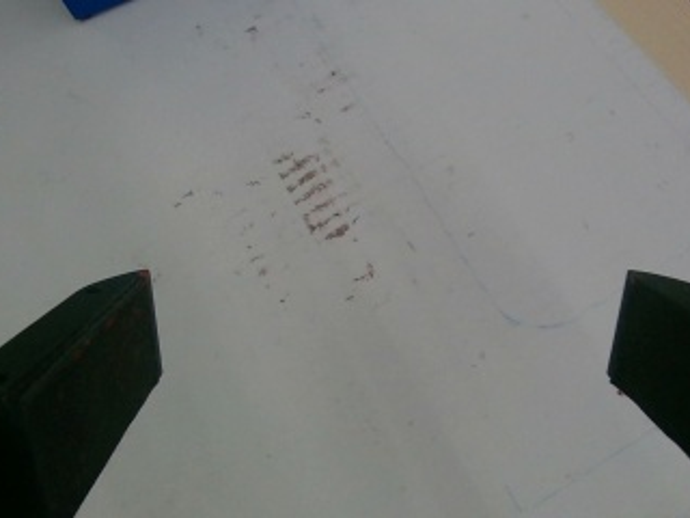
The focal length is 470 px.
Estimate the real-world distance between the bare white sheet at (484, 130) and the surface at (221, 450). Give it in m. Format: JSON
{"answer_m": 0.266}
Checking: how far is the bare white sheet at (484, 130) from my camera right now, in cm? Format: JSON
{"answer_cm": 32.7}
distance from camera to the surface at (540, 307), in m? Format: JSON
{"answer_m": 0.287}
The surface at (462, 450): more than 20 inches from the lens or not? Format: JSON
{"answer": false}
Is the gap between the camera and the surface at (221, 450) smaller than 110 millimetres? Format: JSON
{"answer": false}
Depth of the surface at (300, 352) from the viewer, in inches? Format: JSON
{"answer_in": 11.0}
